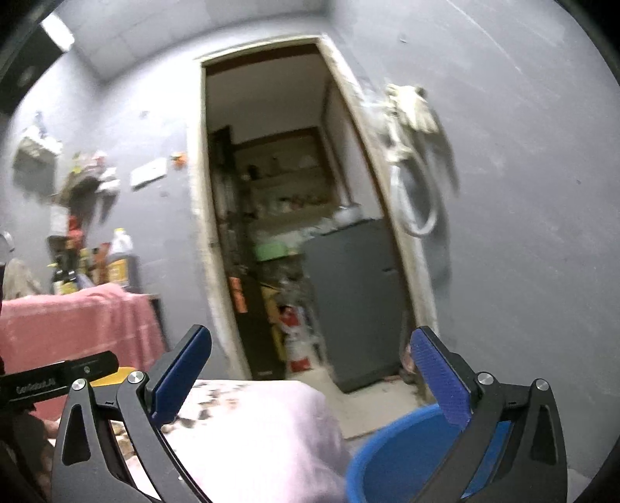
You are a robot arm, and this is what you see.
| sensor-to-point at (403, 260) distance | 83.3 cm. |
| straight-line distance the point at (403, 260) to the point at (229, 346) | 69.1 cm. |
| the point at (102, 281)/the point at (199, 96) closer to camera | The point at (102, 281). |
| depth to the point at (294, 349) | 159.2 cm. |
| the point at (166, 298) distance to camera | 74.3 cm. |
